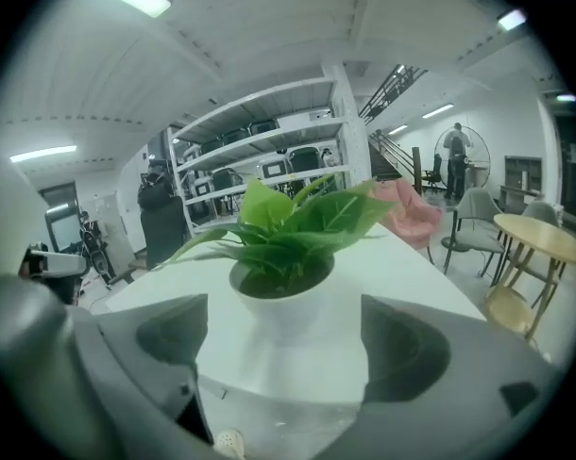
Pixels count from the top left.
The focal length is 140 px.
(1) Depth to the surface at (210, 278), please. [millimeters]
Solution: 308 mm.
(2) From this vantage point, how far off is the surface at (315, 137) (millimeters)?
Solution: 1394 mm.
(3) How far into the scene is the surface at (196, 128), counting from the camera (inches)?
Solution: 48.3 in.
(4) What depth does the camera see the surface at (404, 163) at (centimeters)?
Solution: 314.2 cm.
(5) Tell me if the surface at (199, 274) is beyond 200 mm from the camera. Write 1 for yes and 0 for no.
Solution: 1
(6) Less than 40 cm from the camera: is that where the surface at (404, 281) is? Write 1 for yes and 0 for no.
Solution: 1
